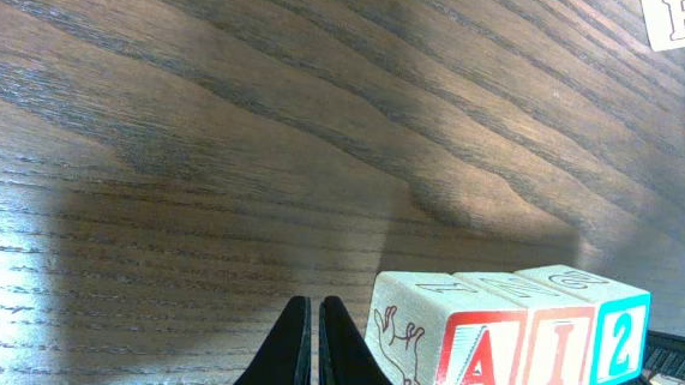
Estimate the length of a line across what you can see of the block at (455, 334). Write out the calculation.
Actual span ≈ 4.2 cm
Endpoints: (366, 331), (523, 337)
Span in pixels = sqrt((523 - 366)^2 + (337 - 331)^2) = 157 px
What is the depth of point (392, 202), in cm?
11.7
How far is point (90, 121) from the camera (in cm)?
8.2
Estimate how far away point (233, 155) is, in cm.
9.6
